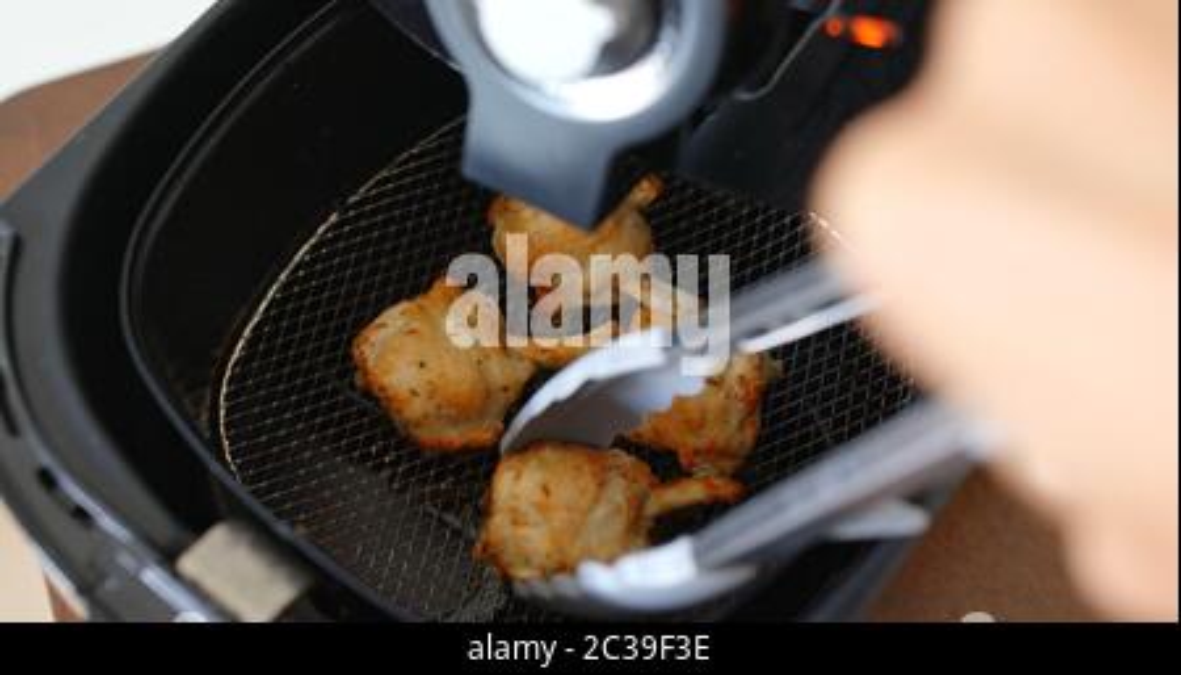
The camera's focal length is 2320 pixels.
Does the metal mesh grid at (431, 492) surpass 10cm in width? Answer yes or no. yes
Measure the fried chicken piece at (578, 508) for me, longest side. roughly 7.7cm
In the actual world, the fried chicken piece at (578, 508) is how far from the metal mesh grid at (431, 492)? roughly 5.7cm
